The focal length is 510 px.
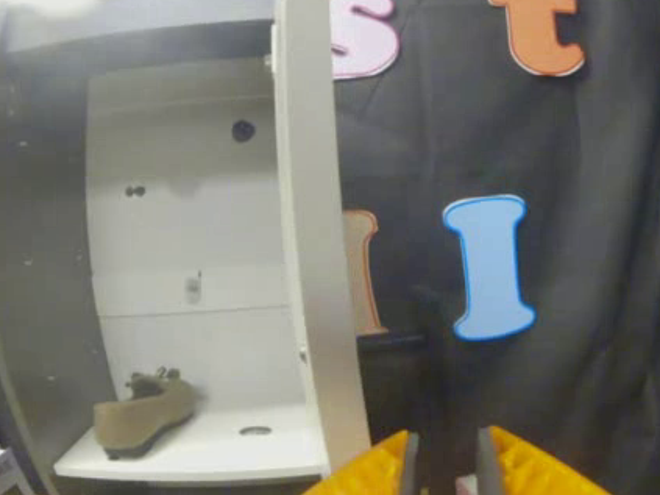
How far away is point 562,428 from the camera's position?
0.914 m

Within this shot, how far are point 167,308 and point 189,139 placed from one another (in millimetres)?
299

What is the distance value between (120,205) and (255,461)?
483 millimetres

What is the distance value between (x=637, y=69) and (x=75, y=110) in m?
1.046

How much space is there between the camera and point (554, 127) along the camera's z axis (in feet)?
2.957

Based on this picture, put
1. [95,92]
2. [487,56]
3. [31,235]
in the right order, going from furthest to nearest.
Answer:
1. [487,56]
2. [95,92]
3. [31,235]

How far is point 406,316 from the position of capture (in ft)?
3.117

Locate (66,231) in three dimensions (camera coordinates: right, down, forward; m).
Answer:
(-0.384, -0.022, 0.669)

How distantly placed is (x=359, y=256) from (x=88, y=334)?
50.9 cm

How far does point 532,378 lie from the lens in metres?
0.918

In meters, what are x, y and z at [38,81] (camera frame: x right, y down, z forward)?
(-0.399, -0.236, 0.564)

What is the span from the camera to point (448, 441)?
37.43 inches

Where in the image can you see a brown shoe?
(144, 414)

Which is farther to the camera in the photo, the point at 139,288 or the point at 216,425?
the point at 139,288

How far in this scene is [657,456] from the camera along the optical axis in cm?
85.8

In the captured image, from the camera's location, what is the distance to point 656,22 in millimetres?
842

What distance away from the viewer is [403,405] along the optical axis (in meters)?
0.954

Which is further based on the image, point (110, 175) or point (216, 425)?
point (110, 175)

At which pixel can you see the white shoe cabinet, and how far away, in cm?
[189, 199], 77.7 cm
